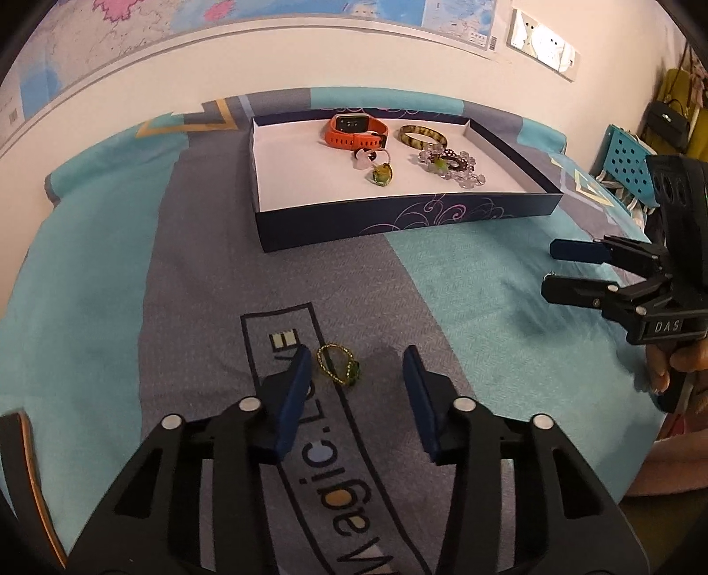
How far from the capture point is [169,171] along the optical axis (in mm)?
218

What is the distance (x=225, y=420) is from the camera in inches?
2.58

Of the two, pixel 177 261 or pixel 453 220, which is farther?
pixel 453 220

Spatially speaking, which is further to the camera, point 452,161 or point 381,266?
point 452,161

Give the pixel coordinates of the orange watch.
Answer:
(356,131)

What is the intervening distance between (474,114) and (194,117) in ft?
1.43

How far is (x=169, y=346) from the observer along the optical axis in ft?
0.39

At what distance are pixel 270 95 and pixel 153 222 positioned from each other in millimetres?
223

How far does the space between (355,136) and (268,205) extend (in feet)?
0.39

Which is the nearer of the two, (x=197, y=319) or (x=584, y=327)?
(x=197, y=319)

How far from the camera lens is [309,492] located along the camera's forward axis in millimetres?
87

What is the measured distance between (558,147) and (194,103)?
753 mm

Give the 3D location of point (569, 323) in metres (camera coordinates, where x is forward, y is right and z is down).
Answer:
(0.155, 0.158, 0.029)

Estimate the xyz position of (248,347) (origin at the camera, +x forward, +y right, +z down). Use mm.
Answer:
(126, -53, 31)

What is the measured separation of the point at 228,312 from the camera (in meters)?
0.14

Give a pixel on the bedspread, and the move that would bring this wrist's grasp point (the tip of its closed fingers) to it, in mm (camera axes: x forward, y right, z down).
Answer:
(465,283), offset (36, 71, -36)

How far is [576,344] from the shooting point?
5.67 inches

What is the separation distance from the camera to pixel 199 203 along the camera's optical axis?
189 millimetres

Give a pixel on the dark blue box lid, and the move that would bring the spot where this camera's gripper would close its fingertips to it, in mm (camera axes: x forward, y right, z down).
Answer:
(398, 220), offset (50, 29, -79)

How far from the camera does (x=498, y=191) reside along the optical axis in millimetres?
247

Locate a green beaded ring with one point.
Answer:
(339, 366)
